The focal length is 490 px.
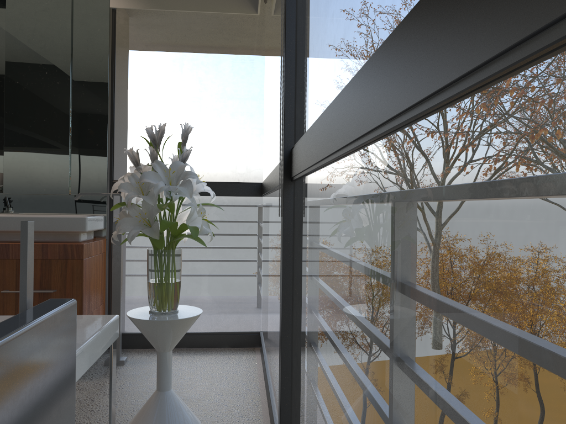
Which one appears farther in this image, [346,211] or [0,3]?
[0,3]

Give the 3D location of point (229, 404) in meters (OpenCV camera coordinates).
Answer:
(-0.25, 0.92, 2.27)

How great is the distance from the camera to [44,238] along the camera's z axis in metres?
2.73

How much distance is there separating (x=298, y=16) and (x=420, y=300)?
1785 mm

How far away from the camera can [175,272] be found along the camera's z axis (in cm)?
198

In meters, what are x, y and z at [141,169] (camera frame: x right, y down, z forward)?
(-0.58, -0.15, 2.00)

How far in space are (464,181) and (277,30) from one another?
9.18 feet

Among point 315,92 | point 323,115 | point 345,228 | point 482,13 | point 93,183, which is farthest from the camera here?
point 93,183

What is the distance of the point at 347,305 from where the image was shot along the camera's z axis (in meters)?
2.63

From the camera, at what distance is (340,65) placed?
1644 mm

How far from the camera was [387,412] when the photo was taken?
248cm

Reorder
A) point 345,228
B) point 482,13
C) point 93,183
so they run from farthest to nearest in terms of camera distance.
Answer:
point 93,183 > point 345,228 > point 482,13

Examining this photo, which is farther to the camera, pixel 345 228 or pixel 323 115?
pixel 345 228

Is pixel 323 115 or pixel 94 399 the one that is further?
pixel 94 399

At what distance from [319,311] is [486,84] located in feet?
137

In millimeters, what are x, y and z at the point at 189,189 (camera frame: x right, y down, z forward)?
(-352, -68, 1851)

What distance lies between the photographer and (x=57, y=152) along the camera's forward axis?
3.07m

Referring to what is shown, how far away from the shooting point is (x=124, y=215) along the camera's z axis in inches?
76.1

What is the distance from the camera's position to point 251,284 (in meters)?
5.57

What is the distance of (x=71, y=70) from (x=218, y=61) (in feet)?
9.41

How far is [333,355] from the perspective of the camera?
1420 mm

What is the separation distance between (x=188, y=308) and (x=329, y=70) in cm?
114

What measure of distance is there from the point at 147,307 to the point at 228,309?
6.67 meters
